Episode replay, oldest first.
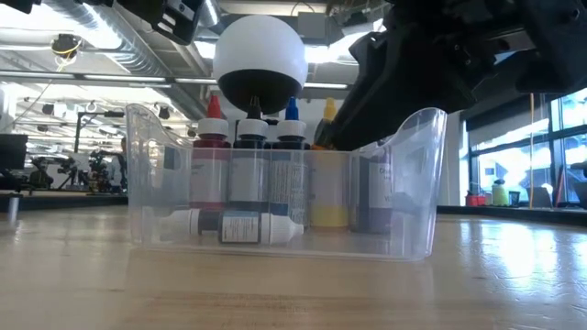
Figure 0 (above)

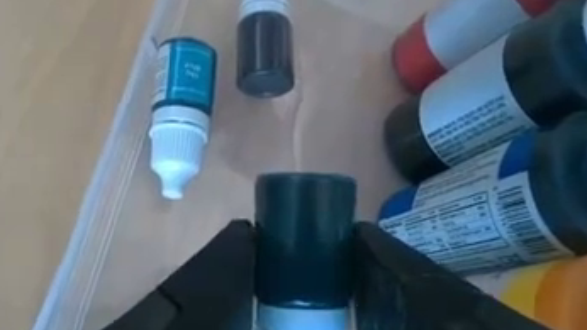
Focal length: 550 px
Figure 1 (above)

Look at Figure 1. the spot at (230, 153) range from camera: 7.1 inches
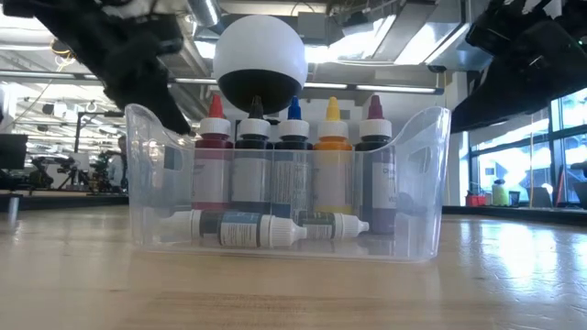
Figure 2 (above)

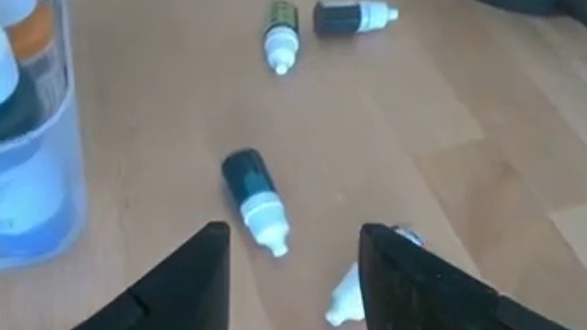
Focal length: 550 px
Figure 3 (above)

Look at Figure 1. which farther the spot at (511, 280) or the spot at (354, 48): the spot at (354, 48)
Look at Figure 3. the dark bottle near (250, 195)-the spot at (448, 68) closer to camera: the dark bottle near (250, 195)
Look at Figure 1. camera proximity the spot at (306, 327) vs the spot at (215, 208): the spot at (306, 327)
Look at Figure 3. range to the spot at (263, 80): 11.5 inches
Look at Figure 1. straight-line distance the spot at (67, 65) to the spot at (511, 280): 5.5 inches
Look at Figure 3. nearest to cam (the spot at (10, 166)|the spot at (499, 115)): the spot at (10, 166)
